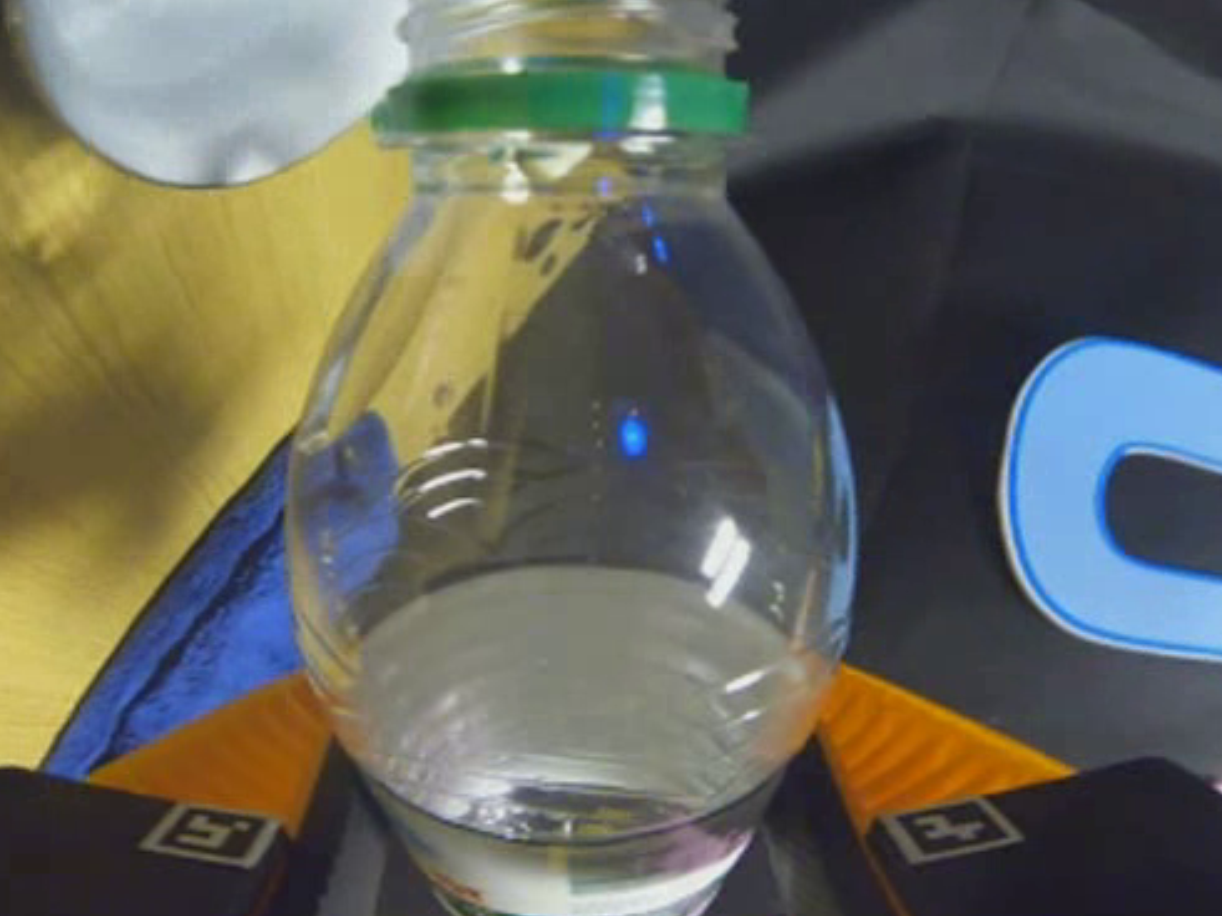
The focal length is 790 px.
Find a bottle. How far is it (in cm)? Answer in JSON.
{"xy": [573, 481], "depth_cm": 7.4}
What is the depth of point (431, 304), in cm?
7.6
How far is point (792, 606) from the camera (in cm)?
7.9
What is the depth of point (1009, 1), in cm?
51.1
